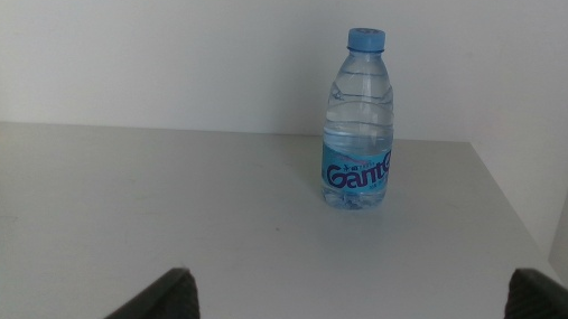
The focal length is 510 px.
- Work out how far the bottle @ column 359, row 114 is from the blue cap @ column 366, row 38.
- 0.069 meters
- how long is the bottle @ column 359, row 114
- It measures roughly 0.172 meters.
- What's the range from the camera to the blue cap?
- I'd estimate 0.457 meters.
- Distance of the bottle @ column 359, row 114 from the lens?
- Its depth is about 0.469 meters.
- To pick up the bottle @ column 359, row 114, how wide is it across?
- Somewhere near 0.063 meters.
